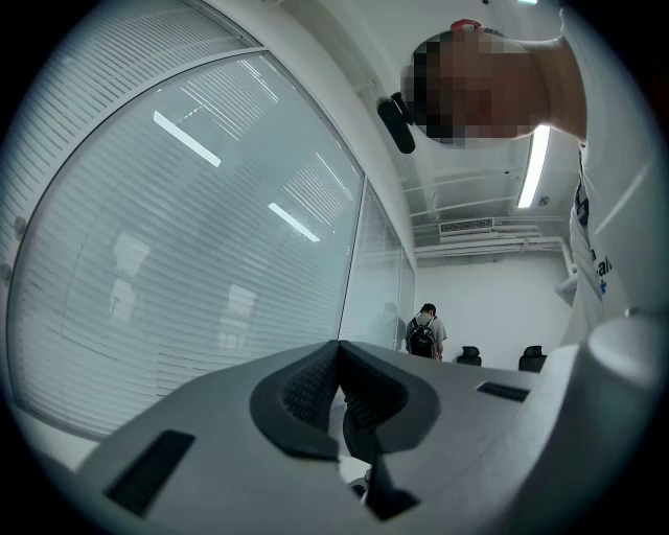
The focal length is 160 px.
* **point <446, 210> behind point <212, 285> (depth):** 1821 millimeters.
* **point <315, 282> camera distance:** 622 millimeters.
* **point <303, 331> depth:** 555 millimeters.
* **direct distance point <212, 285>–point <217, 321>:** 91 millimeters.
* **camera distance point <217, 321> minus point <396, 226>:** -1258 millimeters.
